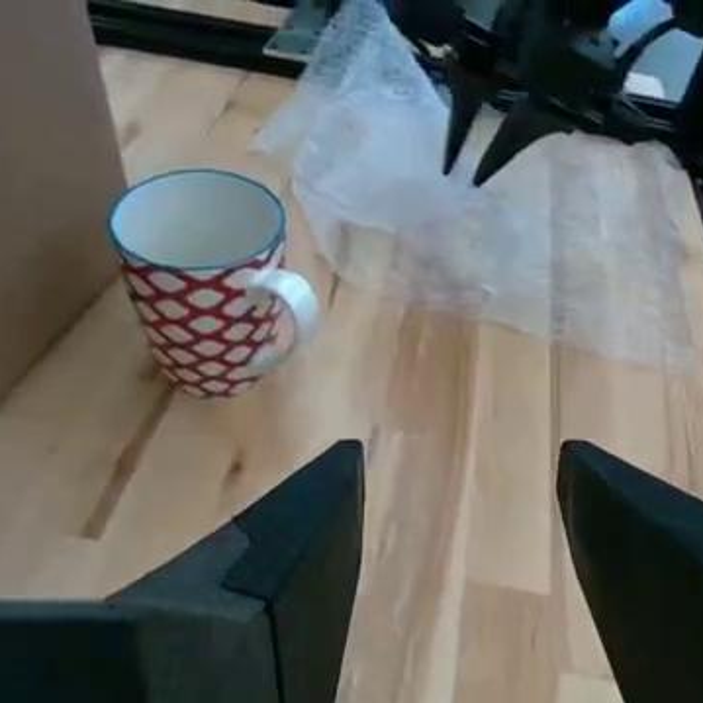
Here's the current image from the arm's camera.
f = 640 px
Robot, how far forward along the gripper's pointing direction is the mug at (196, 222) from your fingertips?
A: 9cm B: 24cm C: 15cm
B: 24cm
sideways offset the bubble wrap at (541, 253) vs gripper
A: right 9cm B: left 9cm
A: right 9cm
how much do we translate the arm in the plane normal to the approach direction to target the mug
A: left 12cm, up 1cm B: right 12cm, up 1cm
A: left 12cm, up 1cm
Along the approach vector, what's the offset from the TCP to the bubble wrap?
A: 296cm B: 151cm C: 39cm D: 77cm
C: 39cm
